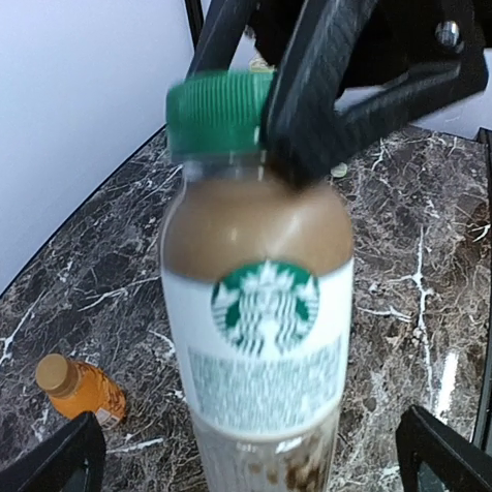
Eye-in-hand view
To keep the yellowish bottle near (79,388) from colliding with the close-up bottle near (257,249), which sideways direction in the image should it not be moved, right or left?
right

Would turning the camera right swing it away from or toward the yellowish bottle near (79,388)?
away from

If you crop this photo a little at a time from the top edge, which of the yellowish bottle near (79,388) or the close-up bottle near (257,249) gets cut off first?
the close-up bottle

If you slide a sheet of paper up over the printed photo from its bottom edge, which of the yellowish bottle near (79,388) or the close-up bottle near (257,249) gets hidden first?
the yellowish bottle

